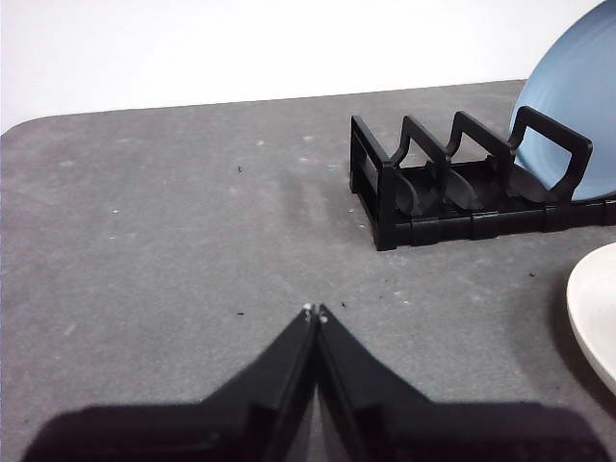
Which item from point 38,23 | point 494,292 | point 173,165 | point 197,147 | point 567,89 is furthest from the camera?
point 38,23

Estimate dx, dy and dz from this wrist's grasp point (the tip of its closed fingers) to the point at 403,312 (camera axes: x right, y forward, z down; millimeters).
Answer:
(62, 173, 29)

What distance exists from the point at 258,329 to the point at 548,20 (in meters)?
0.763

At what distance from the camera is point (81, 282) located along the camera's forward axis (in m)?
0.341

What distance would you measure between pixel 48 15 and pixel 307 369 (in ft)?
2.461

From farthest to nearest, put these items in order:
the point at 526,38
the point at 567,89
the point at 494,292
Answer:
the point at 526,38, the point at 567,89, the point at 494,292

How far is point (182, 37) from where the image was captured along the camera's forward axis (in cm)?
68.4

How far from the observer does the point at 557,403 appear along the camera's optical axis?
24.1 cm

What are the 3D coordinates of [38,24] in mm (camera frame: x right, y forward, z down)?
(-410, 645, -307)

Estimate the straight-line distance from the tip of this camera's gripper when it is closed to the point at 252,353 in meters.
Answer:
0.159

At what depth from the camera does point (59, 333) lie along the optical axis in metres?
0.296

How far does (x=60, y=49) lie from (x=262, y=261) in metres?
0.551

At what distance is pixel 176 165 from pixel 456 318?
1.225 ft

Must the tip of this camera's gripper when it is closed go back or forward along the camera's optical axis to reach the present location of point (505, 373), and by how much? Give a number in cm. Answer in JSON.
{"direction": "forward", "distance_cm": 12.7}

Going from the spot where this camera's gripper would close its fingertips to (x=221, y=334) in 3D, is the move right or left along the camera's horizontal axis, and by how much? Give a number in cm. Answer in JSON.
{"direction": "left", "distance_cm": 6.2}

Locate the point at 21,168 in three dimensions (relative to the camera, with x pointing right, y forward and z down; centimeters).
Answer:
(-35.3, 52.8, -7.6)

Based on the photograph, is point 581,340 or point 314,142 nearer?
point 581,340

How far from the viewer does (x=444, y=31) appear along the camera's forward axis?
2.420ft

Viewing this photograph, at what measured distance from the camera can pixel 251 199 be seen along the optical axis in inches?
17.61

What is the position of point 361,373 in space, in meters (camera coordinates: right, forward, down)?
(0.009, 0.089, 0.029)

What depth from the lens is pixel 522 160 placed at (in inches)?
17.85

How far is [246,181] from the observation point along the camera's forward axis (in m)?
0.484

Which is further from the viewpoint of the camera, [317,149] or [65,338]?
[317,149]

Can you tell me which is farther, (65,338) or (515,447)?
(65,338)

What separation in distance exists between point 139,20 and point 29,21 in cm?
15.6

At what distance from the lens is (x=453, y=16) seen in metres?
0.728

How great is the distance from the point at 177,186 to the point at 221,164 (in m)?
0.069
